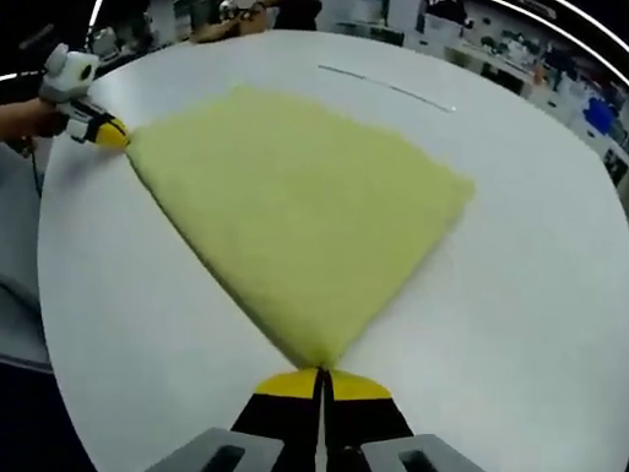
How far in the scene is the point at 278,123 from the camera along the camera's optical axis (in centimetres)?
26.7

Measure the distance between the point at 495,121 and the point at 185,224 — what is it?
0.482 meters

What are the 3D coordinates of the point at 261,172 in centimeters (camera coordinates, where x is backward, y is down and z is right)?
(-21.0, -5.3, -4.4)

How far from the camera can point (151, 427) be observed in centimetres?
9.0

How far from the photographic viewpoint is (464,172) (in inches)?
8.73

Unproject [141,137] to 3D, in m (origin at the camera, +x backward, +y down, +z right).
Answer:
(-0.271, -0.133, -0.227)

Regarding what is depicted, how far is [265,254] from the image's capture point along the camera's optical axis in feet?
0.523

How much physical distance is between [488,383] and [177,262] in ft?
0.672

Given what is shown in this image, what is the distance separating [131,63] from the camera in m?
0.925

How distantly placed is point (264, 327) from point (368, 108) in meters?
0.301

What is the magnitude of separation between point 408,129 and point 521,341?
0.830 ft

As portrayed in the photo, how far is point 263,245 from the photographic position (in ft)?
0.537

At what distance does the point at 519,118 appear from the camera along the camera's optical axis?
1.290 ft

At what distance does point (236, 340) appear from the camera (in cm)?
12.5

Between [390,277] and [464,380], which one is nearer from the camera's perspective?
[464,380]

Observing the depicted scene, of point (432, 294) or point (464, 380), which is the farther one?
point (432, 294)

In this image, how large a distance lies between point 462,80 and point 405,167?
571mm

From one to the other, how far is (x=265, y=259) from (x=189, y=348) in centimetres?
7.1

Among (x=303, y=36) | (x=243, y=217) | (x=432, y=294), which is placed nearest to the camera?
(x=432, y=294)

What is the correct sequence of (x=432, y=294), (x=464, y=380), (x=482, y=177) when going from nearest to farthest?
(x=464, y=380)
(x=432, y=294)
(x=482, y=177)

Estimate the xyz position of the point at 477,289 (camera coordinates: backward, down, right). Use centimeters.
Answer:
(-14.0, 3.3, 10.4)

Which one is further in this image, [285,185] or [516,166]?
[516,166]

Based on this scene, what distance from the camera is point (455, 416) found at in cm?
9.5
